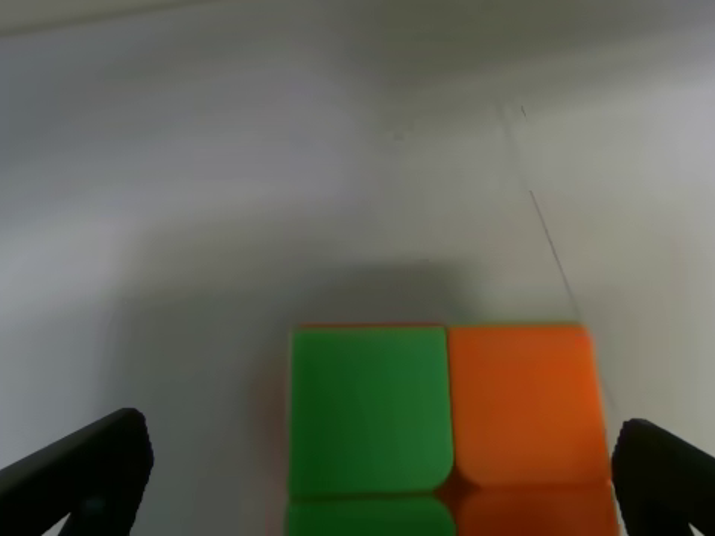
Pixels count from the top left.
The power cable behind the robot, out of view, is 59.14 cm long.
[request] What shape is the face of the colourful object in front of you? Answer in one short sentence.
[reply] It looks square, made up of smaller squares with rounded corners.
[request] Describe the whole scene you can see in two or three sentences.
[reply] A cube-like puzzle with green and orange squares sits at the bottom of the view, between two black gripper fingers. Behind it is a plain, pale grey surface with soft shadows and a thin dark line or scratch on the right.
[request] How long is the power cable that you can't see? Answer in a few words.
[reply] 59.14 cm
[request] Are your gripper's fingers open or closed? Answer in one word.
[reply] Open
[request] How far into the scene is the spot at pixel <401, 54>, counting from the camera in cm? Return JSON.
[reply] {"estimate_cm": 17}
